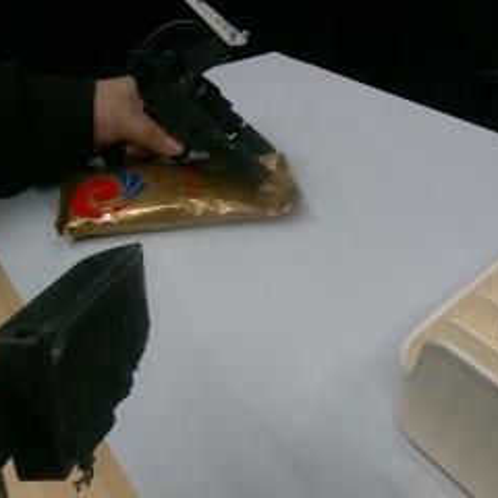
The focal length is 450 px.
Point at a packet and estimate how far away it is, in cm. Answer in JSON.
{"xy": [135, 198], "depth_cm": 35.9}
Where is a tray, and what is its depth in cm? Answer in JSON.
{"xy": [480, 422], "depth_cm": 17.1}
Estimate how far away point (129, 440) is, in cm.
22.9
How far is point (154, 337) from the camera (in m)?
0.281
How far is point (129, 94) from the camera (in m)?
0.373
